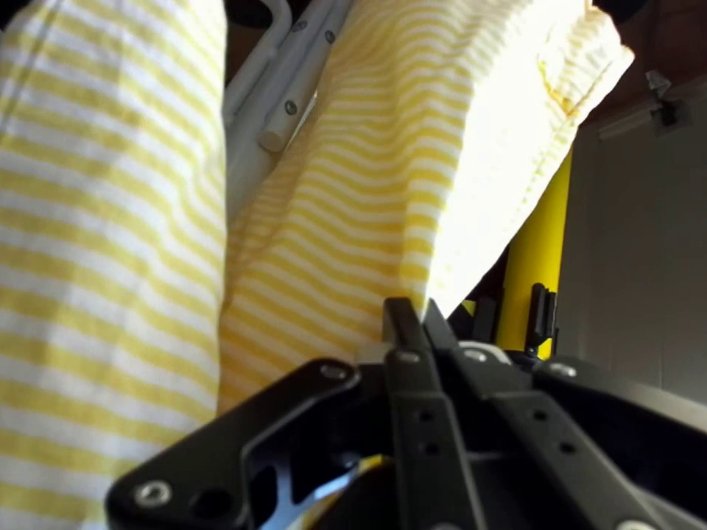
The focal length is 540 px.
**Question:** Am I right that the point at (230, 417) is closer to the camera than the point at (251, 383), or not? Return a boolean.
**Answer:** true

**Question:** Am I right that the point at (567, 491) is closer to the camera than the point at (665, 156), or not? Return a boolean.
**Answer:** true

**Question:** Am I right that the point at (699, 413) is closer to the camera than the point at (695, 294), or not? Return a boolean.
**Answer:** true

